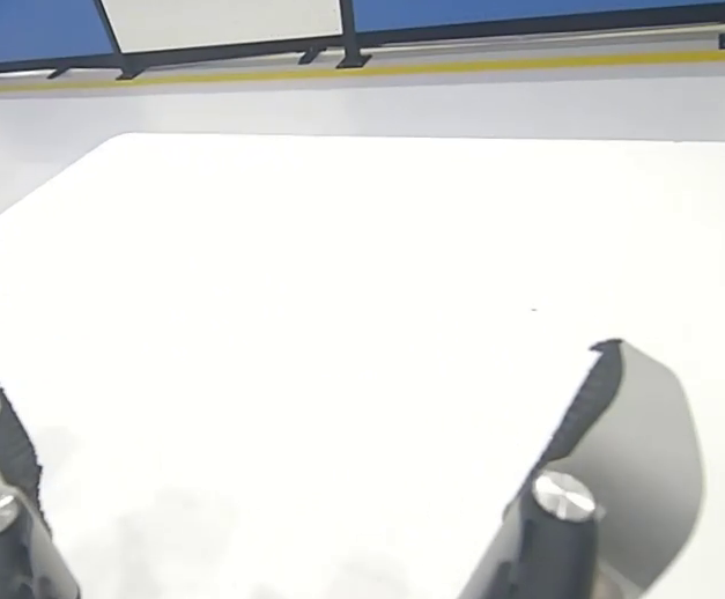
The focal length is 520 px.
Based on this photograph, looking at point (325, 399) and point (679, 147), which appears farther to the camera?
point (679, 147)

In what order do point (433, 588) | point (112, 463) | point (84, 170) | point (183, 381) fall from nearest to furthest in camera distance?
point (433, 588)
point (112, 463)
point (183, 381)
point (84, 170)

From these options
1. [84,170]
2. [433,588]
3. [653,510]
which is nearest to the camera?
[653,510]

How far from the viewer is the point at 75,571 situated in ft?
0.793

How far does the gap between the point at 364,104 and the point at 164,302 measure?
5.423ft

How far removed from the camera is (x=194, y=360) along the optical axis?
0.346 meters

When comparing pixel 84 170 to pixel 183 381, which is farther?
pixel 84 170

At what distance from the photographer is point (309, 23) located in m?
2.190

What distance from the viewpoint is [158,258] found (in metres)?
0.435

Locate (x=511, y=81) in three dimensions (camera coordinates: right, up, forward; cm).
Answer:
(47.7, 71.3, 186.4)

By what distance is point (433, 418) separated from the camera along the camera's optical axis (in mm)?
295

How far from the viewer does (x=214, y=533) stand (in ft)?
0.829

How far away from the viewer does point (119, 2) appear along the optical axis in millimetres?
2278

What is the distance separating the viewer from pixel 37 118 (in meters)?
2.246

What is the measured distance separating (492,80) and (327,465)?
1857mm

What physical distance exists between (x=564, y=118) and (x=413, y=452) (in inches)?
63.04

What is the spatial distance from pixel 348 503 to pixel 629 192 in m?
0.326

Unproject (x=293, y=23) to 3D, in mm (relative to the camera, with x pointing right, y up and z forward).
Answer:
(-305, 1118, 2200)

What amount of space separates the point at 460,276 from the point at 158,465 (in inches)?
9.43

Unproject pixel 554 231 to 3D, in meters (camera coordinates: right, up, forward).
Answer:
(0.138, 0.047, 0.407)

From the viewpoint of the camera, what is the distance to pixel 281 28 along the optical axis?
2.219m

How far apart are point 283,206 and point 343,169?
0.249ft
